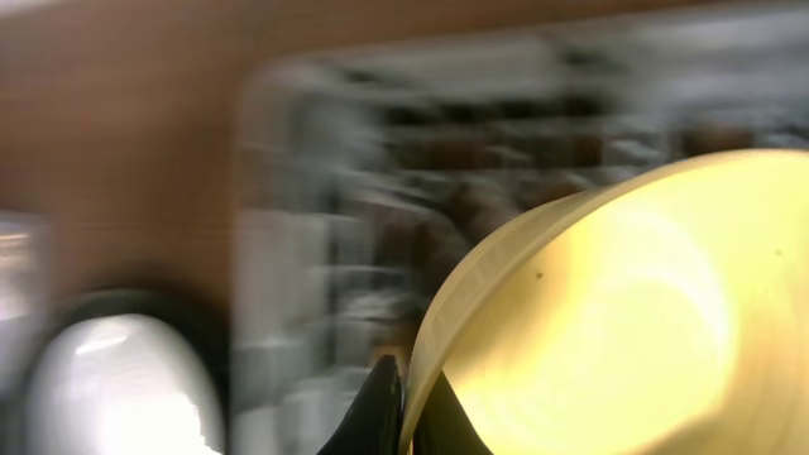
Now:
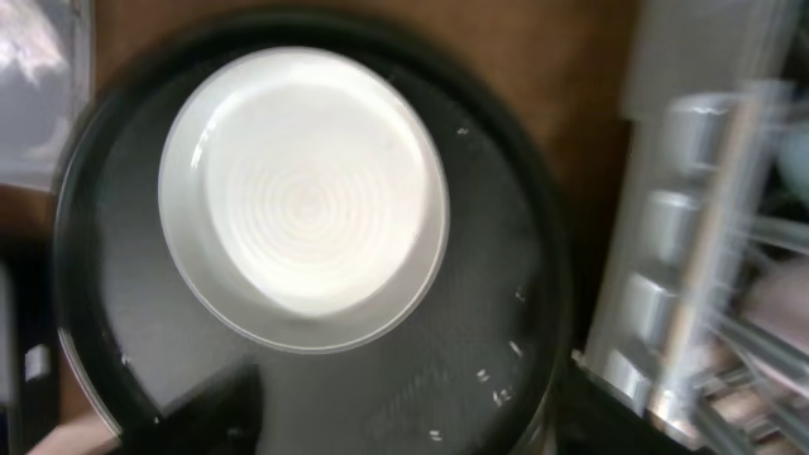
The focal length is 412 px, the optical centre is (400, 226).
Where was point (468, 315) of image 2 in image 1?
out of view
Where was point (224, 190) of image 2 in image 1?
[95, 403]
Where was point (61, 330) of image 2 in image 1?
out of view
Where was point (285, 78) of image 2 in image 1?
[124, 326]
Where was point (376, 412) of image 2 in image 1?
out of view
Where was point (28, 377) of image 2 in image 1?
out of view
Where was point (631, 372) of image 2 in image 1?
out of view
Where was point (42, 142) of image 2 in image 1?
out of view
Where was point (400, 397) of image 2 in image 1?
out of view
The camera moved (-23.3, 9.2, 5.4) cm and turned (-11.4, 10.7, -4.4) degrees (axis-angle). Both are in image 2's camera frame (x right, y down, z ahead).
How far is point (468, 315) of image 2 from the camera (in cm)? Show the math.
In image 1: out of view, so can't triangulate
Depth ≈ 26.9 cm
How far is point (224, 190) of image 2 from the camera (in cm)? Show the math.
In image 1: (95, 403)
Lens distortion: small
With the camera's turn undone = (95, 403) rotated by (11.4, -10.7, 4.4) degrees = (-30, 305)
Shift in x = -30 − 224 = -254 px
Pixels from centre = -30 − 400 = -430 px
Depth = (focal length × move right − pixels from centre × move ahead) ÷ shift = (412 × (-23.3) − (-430) × 5.4) ÷ (-254) = (-9599.6 − (-2322)) ÷ (-254) = -7277.6 ÷ (-254) = 28.7 cm
